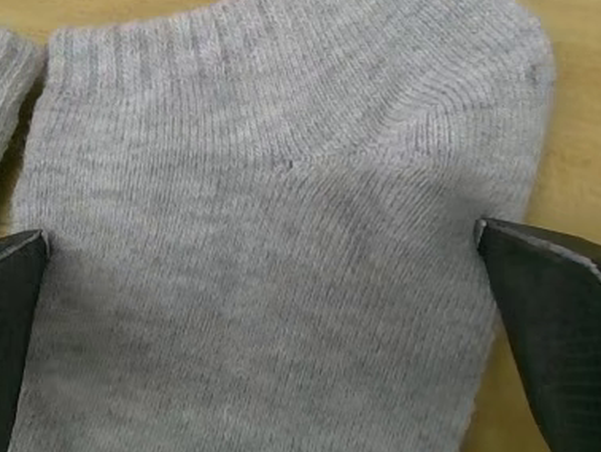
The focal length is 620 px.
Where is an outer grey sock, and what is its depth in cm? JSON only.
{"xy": [264, 169], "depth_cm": 10.6}
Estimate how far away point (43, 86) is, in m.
0.12
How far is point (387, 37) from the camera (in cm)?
11.2
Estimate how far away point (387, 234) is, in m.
0.10
